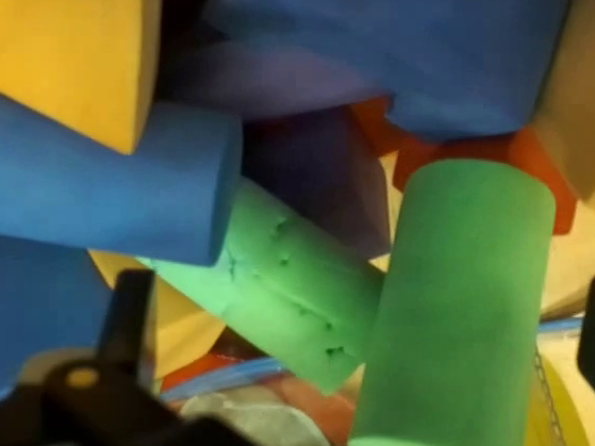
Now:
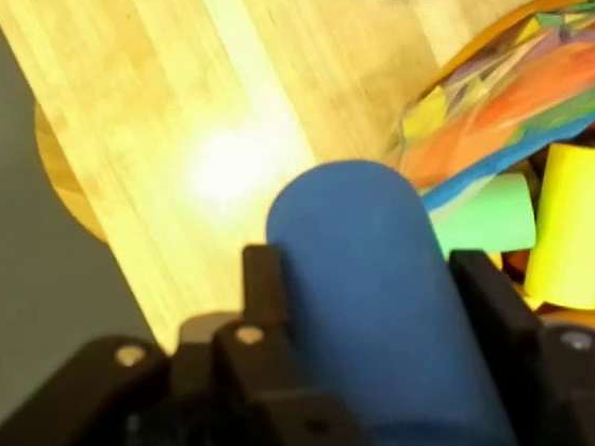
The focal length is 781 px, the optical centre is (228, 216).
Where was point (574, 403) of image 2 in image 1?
on the gripper
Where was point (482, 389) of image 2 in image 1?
on the gripper
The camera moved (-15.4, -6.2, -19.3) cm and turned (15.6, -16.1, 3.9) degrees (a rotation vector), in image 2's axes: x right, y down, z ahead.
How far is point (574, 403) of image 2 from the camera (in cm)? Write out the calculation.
Match in image 1: it moves with the camera, so can't triangulate
Depth: about 10.3 cm
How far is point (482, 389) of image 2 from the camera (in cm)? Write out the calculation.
Match in image 1: it moves with the camera, so can't triangulate
Depth: about 13.3 cm
